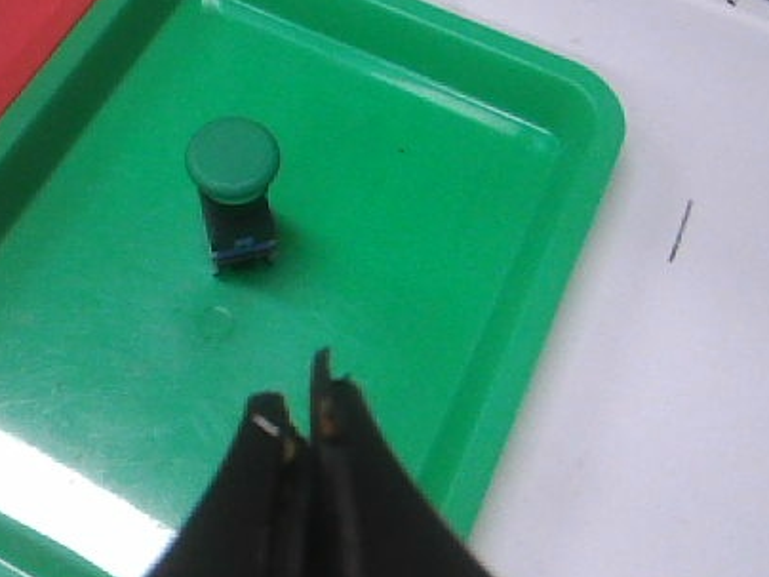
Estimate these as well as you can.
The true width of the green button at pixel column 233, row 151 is 4 cm.
